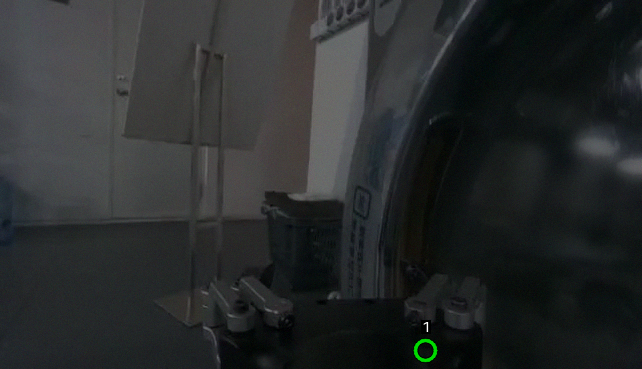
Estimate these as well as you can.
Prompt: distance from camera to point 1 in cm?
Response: 12.1 centimeters

